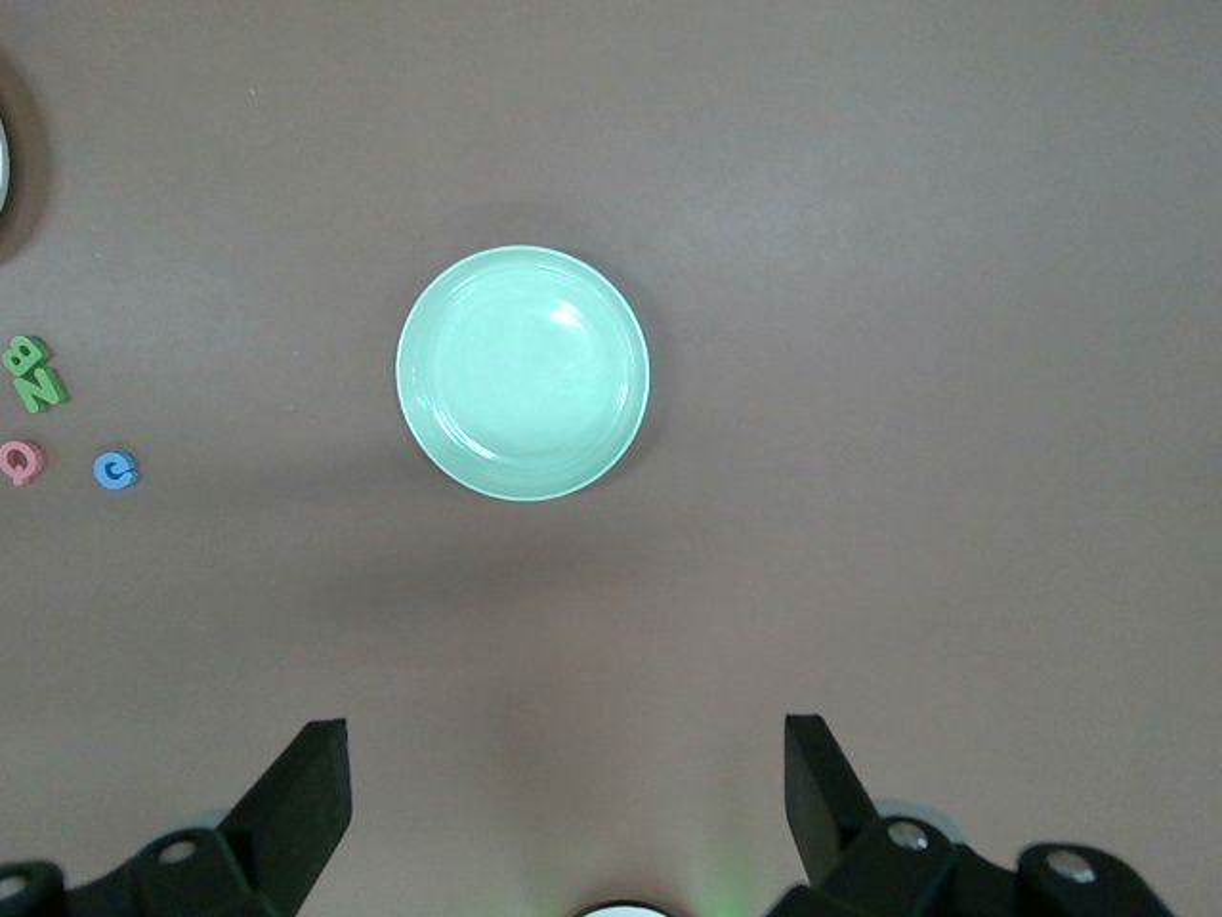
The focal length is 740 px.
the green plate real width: 20 cm
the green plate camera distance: 59 cm
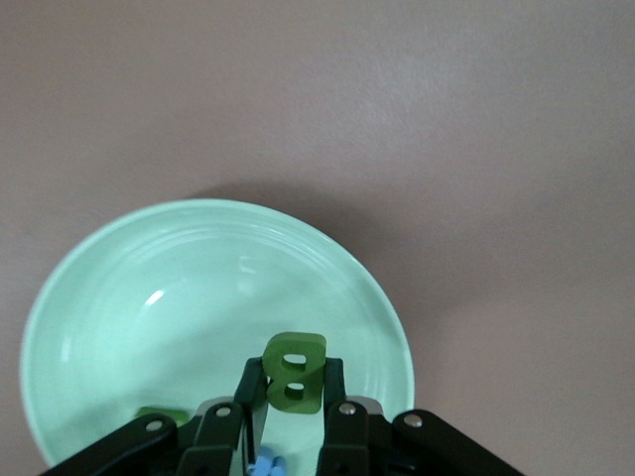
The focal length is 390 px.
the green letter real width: 2 cm
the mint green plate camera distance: 21 cm
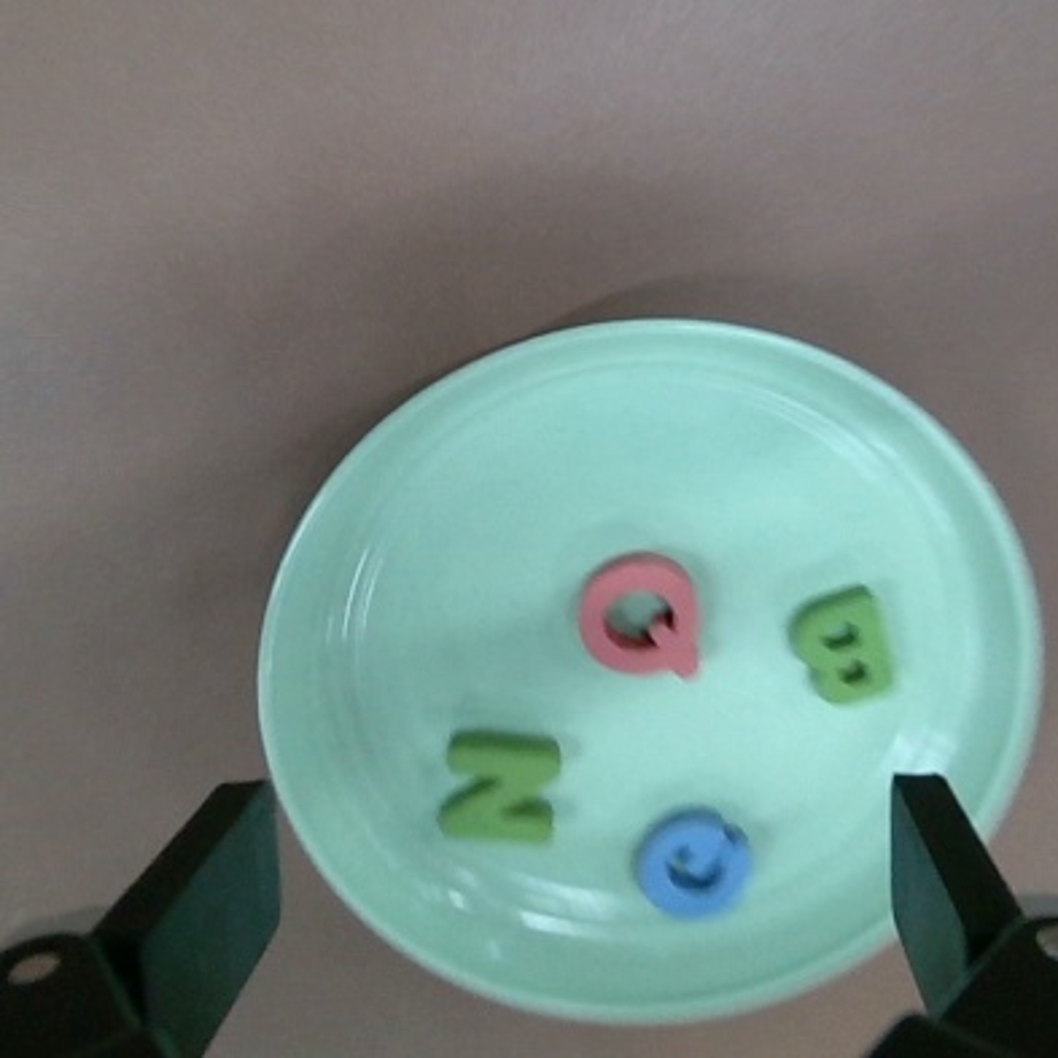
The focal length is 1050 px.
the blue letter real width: 3 cm
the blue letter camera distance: 30 cm
